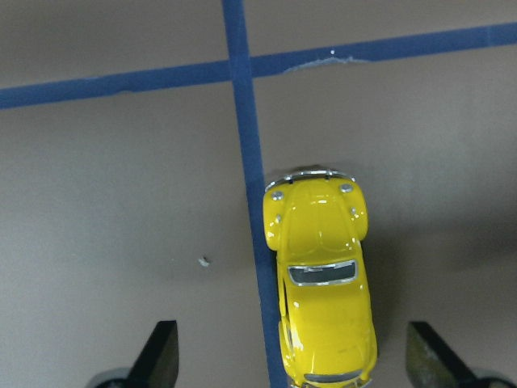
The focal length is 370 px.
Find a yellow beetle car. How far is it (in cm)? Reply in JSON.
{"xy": [315, 208], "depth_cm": 16.5}
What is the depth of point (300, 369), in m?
0.17
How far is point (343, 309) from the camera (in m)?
0.16
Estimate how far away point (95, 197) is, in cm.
19.7
